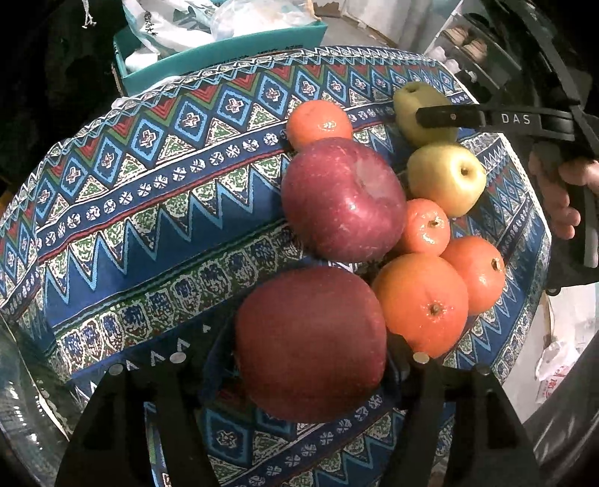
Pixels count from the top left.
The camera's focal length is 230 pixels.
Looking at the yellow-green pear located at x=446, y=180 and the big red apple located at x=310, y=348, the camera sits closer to the big red apple.
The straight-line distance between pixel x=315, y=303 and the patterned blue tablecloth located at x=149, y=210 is 12.1 centimetres.
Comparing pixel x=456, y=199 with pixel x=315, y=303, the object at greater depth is pixel x=456, y=199.
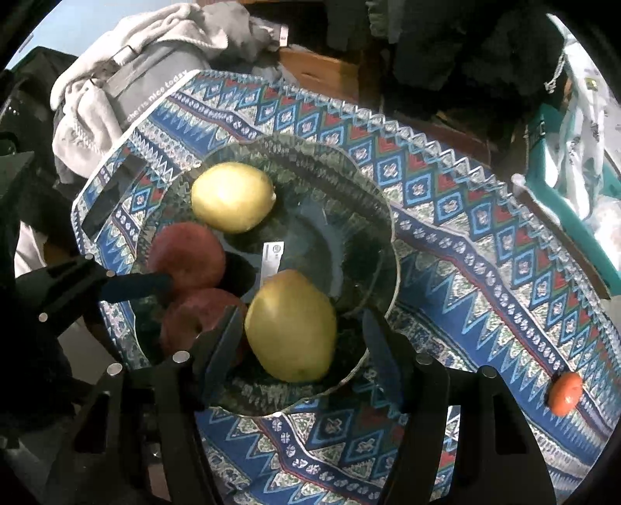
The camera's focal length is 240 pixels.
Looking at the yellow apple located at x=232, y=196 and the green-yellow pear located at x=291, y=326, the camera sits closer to the green-yellow pear.
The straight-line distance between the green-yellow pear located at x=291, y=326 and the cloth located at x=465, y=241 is 15.1 centimetres.
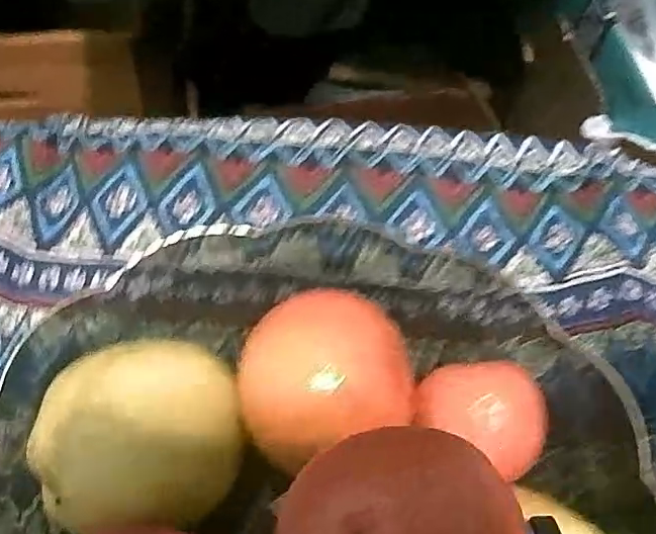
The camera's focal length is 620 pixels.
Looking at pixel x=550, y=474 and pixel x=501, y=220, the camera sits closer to pixel x=550, y=474.
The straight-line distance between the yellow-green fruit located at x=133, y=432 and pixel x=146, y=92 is 61.1 centimetres.
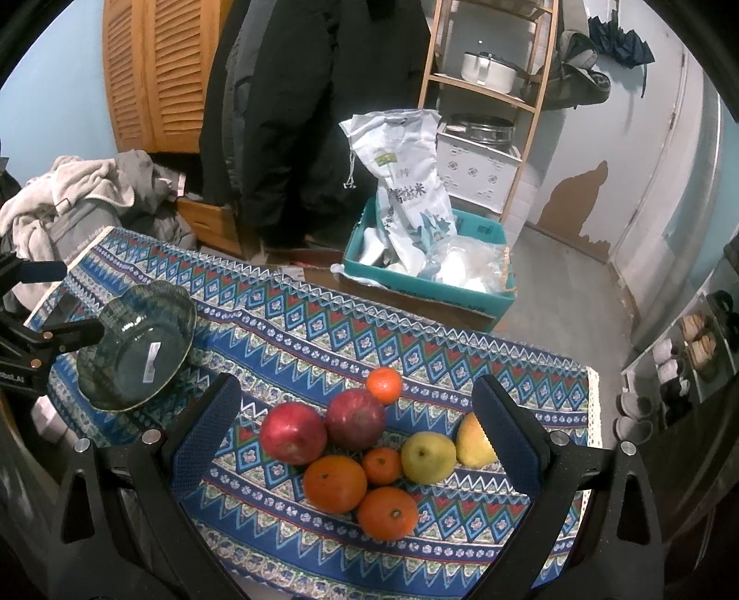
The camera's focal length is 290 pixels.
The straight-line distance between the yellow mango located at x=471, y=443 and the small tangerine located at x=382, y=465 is 10.5 centimetres.
